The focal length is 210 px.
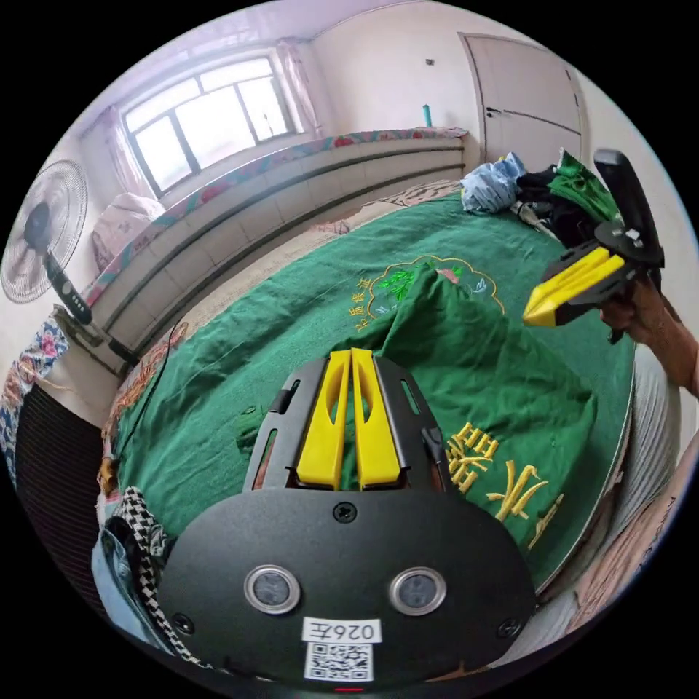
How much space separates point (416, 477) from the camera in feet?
0.199

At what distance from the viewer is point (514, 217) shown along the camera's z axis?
58.0 centimetres

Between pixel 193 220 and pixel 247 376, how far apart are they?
1.218 metres

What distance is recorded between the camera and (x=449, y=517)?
0.141 ft

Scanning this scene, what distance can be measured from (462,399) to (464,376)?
1.34 inches

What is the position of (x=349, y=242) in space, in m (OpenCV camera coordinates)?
(-0.012, -0.370, 0.608)

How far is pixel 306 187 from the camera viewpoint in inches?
46.27

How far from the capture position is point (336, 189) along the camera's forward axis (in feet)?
4.329

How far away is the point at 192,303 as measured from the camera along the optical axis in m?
1.166

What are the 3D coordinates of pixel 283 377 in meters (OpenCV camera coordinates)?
(-0.140, 0.042, 0.398)

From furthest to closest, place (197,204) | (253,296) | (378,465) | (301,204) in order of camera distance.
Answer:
(301,204) > (197,204) > (253,296) > (378,465)

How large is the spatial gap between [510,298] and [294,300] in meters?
0.535

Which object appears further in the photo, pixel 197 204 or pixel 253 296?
pixel 197 204

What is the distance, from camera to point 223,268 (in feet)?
3.891

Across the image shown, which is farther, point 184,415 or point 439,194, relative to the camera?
point 439,194

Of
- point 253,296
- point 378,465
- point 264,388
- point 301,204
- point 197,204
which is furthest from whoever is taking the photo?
point 301,204

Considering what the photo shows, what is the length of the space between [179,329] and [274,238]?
1.007 meters

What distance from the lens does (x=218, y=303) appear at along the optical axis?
671 millimetres

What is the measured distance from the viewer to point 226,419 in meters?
0.374

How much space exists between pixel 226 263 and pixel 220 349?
1.077 m

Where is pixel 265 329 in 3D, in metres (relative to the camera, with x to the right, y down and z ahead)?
(-0.223, -0.069, 0.492)

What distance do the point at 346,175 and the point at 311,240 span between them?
1119 mm

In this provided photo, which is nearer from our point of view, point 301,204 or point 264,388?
point 264,388
